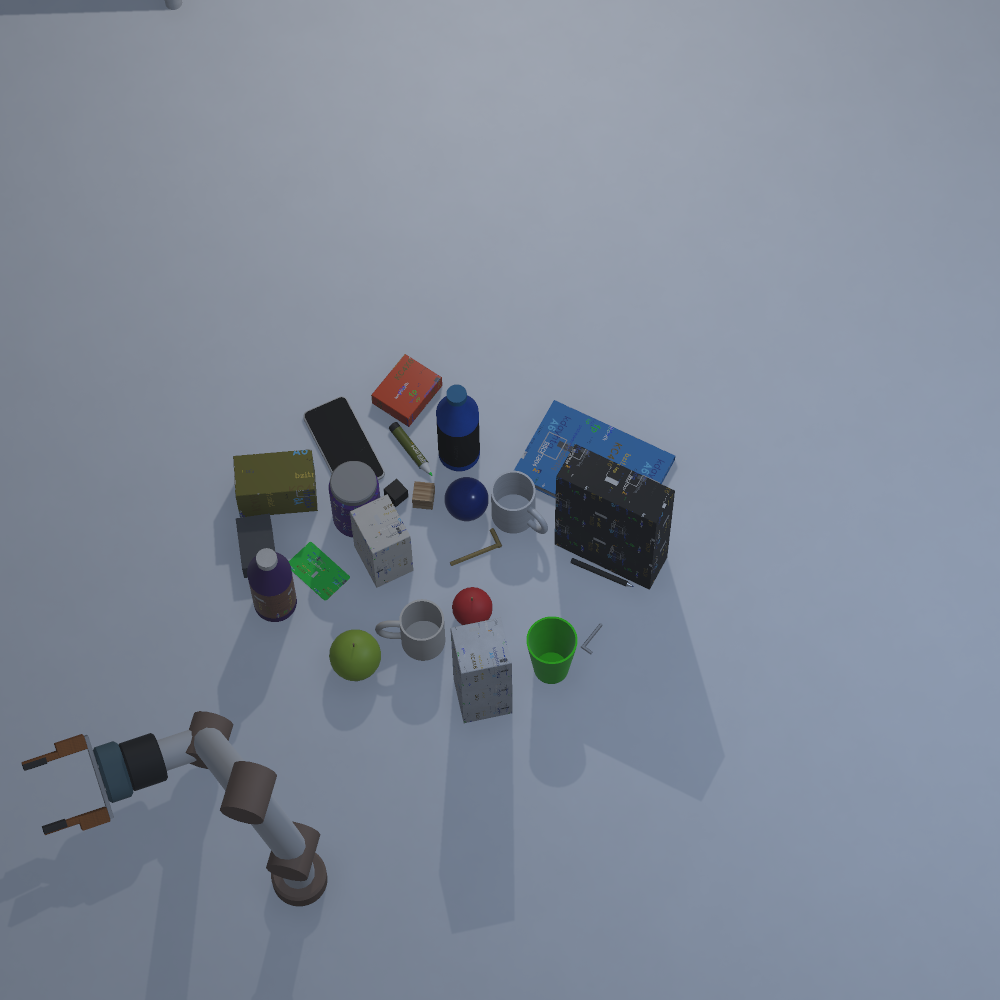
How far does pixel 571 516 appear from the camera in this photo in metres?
4.172

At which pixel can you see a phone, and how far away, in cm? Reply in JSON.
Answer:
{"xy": [341, 435], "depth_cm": 436.4}

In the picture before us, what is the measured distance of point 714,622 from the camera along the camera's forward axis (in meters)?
4.240

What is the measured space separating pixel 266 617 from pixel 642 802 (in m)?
0.620

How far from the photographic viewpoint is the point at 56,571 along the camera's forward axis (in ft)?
14.047

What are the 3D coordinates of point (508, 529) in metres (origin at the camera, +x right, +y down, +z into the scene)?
(0.013, 0.044, 4.291)

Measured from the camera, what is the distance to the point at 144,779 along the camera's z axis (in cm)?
404.7

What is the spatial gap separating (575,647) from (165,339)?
0.849m

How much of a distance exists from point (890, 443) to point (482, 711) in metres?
0.765

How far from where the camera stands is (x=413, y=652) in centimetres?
419.5

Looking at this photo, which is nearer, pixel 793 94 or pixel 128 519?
pixel 128 519

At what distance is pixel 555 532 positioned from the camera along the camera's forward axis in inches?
167.42

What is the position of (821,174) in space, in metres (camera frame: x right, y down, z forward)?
(0.513, -0.519, 4.561)

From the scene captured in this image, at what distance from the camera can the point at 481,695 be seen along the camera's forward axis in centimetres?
408.8

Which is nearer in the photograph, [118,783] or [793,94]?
[118,783]

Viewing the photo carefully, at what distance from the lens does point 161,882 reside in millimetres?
4079

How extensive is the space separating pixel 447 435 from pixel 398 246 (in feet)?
1.361

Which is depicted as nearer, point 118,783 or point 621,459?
point 118,783

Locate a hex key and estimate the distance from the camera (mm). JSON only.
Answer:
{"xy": [481, 551], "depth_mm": 4284}
